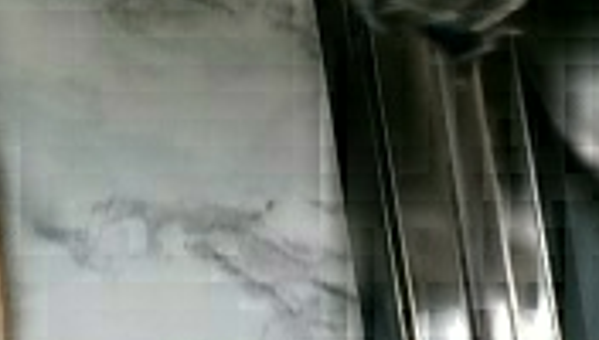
**Question:** Based on this photo, what's the distance between the spot at pixel <90, 243> and the spot at pixel <539, 151>?
A. 64 millimetres
B. 100 millimetres
**Answer:** B

**Question:** Give me the direct distance from the spot at pixel <49, 137> to the spot at pixel <171, 192>.
A. 29 millimetres
B. 18 millimetres
**Answer:** A

**Question:** What depth does the camera see the spot at pixel <49, 137> at?
A. 108 millimetres
B. 233 millimetres
C. 506 millimetres
**Answer:** B

**Question:** What's the 3D distance the spot at pixel <420, 79> to the spot at pixel <304, 198>?
A. 46 millimetres
B. 11 millimetres
C. 28 millimetres
D. 17 millimetres
**Answer:** A

**Question:** Find the depth of the spot at pixel <304, 198>.
A. 992 millimetres
B. 497 millimetres
C. 249 millimetres
D. 1979 millimetres
**Answer:** C

